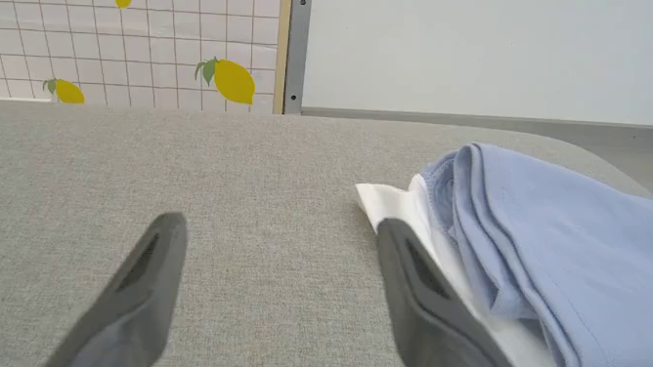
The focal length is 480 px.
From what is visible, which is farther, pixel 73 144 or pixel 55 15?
pixel 55 15

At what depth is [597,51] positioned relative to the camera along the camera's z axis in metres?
1.17

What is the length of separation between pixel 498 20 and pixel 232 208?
3.173ft

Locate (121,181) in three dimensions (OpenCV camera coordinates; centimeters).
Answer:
(-14.4, -0.1, 33.0)

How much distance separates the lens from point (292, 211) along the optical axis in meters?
0.33

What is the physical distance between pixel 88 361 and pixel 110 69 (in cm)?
96.2

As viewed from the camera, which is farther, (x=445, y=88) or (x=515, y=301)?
(x=445, y=88)

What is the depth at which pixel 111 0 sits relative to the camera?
84.1 centimetres

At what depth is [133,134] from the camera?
0.40m

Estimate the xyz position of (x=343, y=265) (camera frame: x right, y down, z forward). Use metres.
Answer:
(0.010, 0.048, 0.290)

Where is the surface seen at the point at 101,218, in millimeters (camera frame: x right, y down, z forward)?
(-141, 22, 292)

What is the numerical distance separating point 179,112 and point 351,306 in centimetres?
28.5

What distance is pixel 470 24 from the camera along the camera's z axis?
1.10 metres

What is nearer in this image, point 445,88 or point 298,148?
point 298,148

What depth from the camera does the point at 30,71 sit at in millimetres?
892

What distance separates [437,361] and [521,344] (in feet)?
0.68

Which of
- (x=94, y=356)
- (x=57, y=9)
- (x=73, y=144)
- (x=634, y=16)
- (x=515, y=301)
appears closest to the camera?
(x=94, y=356)

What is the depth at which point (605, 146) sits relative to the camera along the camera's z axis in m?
1.35

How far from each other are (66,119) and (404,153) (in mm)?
301

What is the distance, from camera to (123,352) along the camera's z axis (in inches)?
2.75

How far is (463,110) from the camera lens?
3.970 feet

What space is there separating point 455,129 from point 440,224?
224mm

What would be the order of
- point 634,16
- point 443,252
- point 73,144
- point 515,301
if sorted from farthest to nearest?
point 634,16
point 73,144
point 443,252
point 515,301
